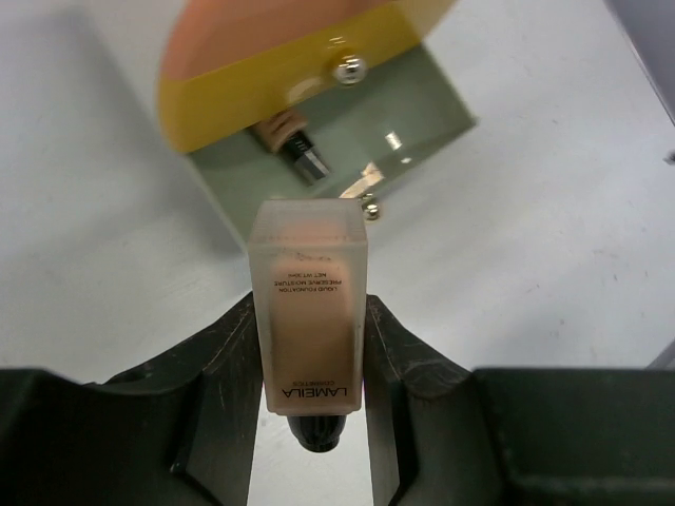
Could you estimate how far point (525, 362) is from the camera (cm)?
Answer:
about 41.9 centimeters
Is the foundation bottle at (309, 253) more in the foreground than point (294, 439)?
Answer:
yes
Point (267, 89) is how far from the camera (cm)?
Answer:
about 23.4 centimeters
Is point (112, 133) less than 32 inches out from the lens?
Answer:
yes
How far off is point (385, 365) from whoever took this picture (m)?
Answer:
about 0.084 meters
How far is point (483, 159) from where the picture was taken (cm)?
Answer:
about 44.7 centimeters
